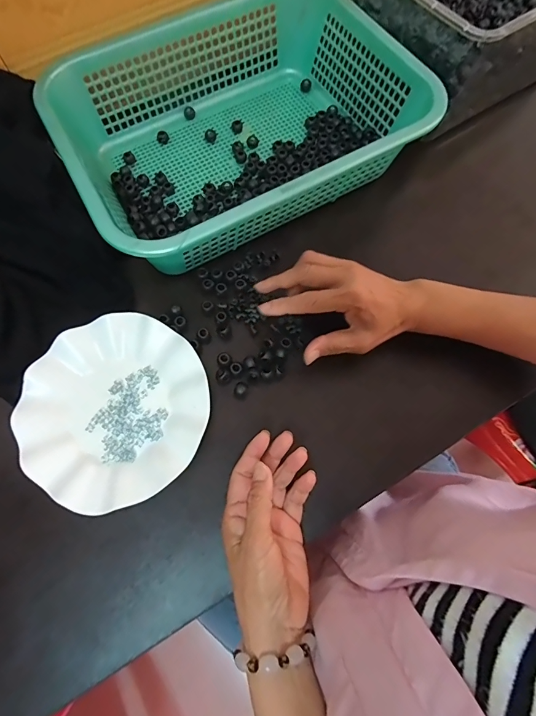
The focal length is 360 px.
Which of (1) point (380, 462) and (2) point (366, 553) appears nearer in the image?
(2) point (366, 553)

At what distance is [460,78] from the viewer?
40.4 centimetres

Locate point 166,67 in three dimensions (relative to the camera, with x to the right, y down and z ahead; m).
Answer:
(-0.130, -0.368, 0.437)

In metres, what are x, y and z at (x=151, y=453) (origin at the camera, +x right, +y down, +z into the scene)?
(-0.114, 0.092, 0.349)

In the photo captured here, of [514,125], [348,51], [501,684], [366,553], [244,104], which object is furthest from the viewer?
[514,125]

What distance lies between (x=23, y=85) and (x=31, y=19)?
0.221 ft

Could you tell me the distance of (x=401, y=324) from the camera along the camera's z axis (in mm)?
369

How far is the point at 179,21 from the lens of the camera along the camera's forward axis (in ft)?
1.357

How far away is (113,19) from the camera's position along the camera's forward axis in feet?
1.310

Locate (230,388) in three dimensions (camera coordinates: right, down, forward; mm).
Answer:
(-42, 32, 390)

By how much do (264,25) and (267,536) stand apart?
23.59 inches

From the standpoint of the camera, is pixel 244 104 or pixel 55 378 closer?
pixel 55 378

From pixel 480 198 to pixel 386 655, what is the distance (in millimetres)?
473

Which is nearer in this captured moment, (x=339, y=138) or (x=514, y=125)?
(x=339, y=138)

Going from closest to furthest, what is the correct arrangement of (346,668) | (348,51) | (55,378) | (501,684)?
(501,684) → (346,668) → (55,378) → (348,51)

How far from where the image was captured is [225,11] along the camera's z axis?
1.398ft

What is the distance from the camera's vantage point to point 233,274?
0.413 metres

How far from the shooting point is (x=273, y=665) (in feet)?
0.865

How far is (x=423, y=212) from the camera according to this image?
0.463 meters

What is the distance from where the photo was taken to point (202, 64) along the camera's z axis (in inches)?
17.98

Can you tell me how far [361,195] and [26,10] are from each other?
42.6 centimetres

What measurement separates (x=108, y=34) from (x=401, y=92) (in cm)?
35.4

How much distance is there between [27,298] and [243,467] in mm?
269
